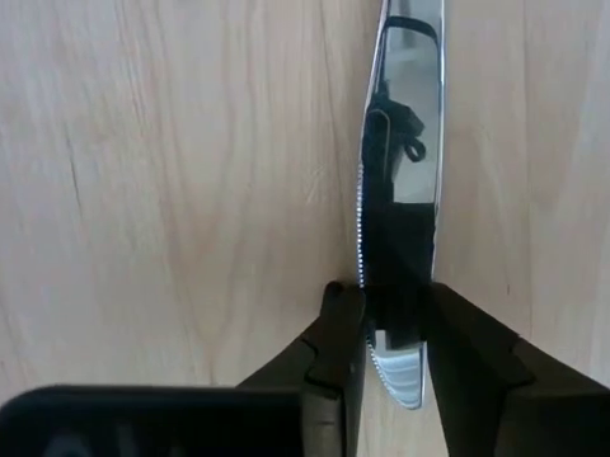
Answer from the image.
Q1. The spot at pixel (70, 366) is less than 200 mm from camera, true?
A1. Yep.

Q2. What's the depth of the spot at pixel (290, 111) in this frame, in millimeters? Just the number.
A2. 85

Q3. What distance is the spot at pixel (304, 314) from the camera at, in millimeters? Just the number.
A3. 94

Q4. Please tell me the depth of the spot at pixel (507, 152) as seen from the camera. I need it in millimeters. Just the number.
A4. 82

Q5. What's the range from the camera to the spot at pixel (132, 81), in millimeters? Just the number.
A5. 87

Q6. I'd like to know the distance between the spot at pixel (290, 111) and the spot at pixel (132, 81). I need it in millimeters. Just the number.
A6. 33

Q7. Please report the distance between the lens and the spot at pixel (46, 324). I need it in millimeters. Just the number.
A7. 102

